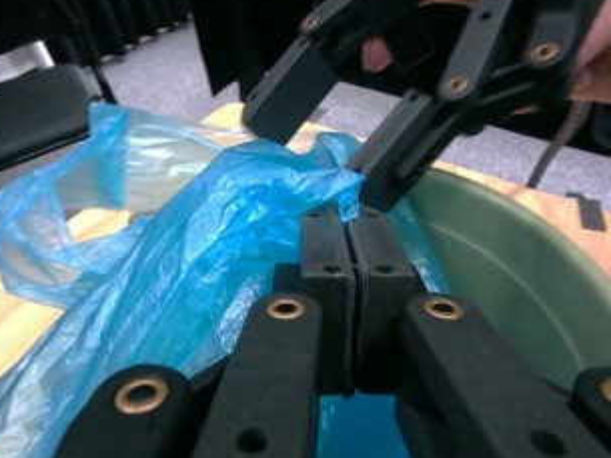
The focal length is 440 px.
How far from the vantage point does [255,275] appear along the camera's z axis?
11.8 centimetres

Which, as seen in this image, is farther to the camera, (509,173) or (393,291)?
(509,173)

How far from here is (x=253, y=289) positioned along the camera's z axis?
4.57 inches

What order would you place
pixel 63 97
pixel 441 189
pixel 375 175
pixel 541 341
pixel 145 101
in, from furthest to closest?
pixel 145 101
pixel 63 97
pixel 441 189
pixel 541 341
pixel 375 175

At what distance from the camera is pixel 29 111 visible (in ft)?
3.451

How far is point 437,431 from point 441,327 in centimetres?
1.6

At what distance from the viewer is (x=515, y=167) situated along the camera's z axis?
4.620 ft

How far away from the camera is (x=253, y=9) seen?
4.549 ft

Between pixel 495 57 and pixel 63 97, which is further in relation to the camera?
pixel 63 97

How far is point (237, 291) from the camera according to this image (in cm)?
11.8

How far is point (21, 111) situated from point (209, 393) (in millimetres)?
1246

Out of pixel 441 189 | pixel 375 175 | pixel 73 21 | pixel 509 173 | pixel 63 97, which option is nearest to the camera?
pixel 375 175

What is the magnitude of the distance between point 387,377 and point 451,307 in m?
0.020

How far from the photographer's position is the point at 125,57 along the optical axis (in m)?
2.256

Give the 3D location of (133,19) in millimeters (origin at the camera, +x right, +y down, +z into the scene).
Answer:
(-892, -1090, 2220)

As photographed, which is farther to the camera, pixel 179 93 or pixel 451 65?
pixel 179 93

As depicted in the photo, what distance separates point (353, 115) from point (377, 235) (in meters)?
1.648

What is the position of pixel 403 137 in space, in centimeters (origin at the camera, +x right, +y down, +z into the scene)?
(2.9, -2.7, 12.8)

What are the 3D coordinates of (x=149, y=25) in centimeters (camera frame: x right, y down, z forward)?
(-84.1, -110.0, 231.0)

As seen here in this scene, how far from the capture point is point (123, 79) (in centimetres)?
208.9

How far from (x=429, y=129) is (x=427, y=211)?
0.103 m

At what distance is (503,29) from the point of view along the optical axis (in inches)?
5.05

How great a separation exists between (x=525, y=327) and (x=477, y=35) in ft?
0.452
